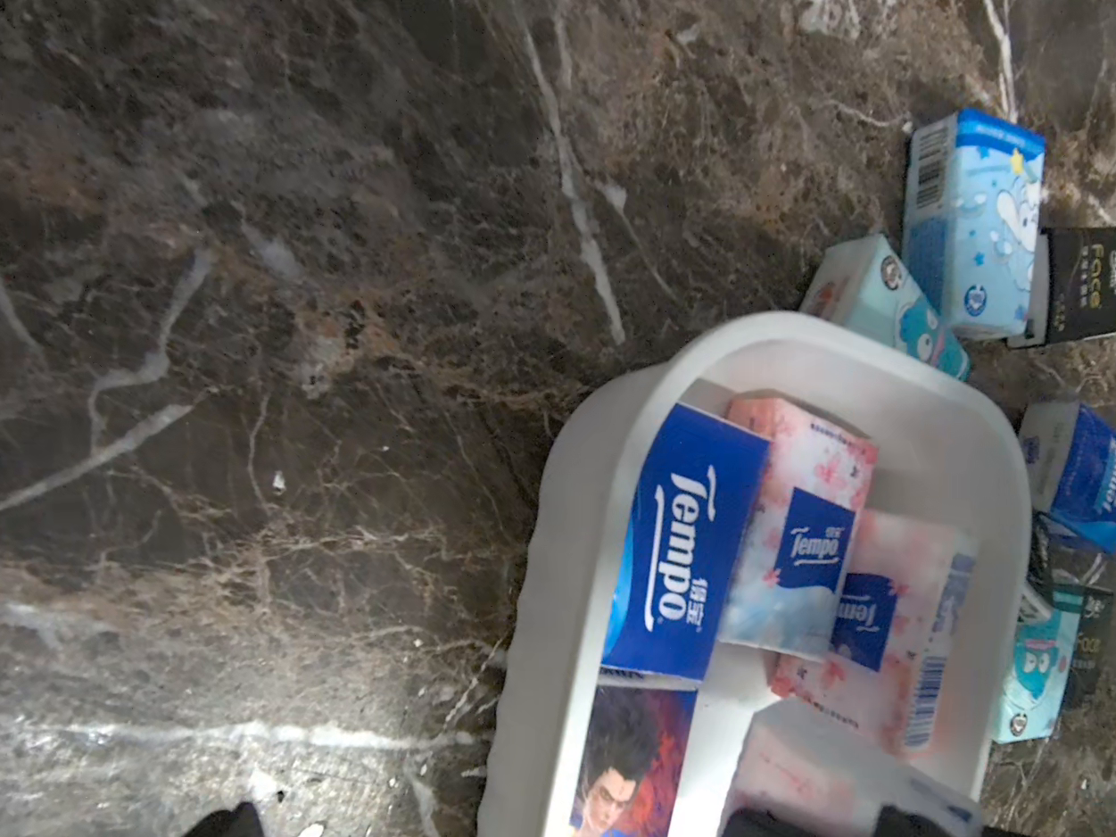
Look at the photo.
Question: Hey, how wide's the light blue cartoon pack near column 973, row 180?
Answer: Roughly 2.1 inches.

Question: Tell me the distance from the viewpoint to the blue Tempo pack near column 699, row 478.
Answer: Depth: 6.5 inches.

